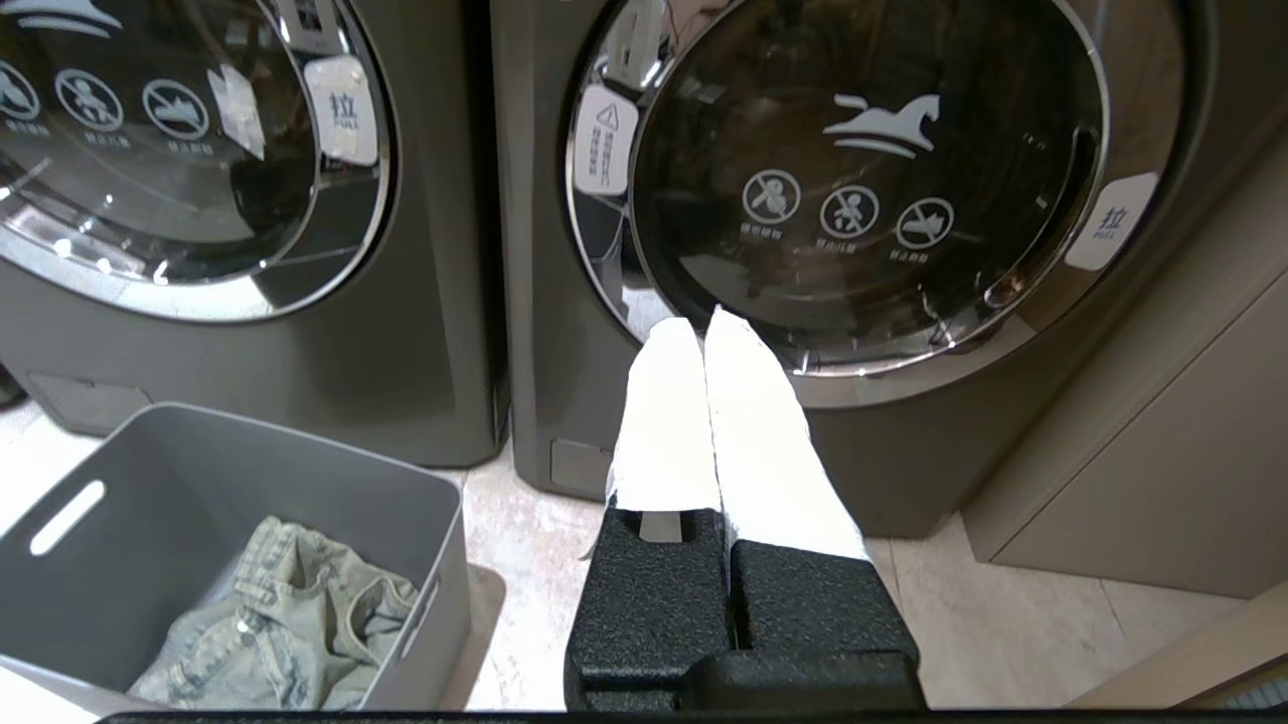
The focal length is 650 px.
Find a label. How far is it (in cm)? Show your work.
Position in the image: (610, 114)
Edges: (595, 194), (611, 91)
Span in the image = √((611 − 595)² + (194 − 91)²) = 104 px
Actual span ≈ 9.4 cm
Distance from the camera = focal length × actual span ÷ span in the image = 650 × 9.4 ÷ 104 = 58.8 cm
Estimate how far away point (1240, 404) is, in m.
0.73
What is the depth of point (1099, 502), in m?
0.87
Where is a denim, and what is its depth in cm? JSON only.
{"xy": [284, 647], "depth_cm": 72.0}
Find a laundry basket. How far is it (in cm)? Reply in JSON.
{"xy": [198, 471], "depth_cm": 74.0}
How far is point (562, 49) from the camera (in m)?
0.54
